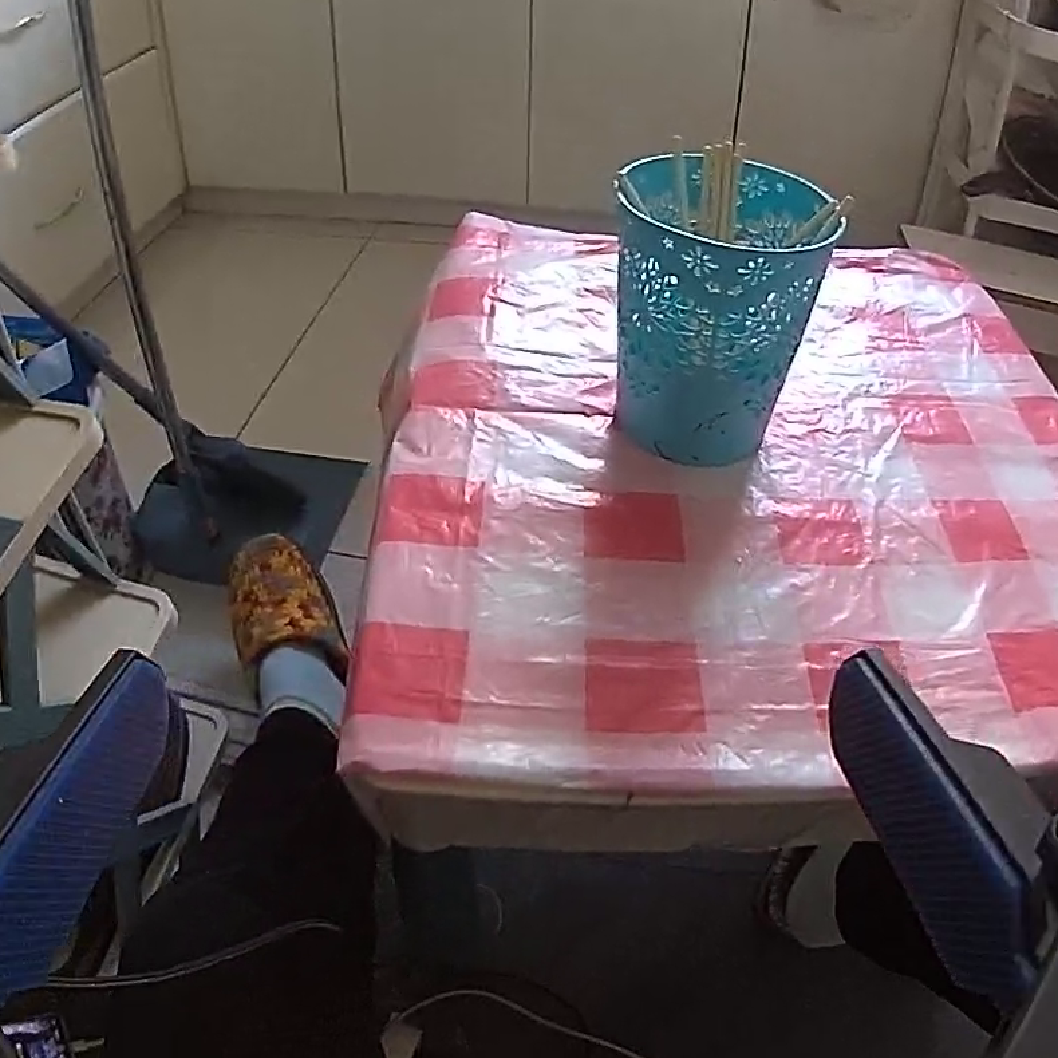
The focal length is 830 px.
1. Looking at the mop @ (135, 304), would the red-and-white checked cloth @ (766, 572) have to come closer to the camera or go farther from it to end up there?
farther
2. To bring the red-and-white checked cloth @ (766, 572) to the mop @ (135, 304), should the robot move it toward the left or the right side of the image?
left
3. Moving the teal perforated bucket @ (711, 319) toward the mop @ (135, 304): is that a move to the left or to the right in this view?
left
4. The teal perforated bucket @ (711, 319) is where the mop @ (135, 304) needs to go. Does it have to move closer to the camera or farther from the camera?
closer
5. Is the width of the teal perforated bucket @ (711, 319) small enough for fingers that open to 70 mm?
no
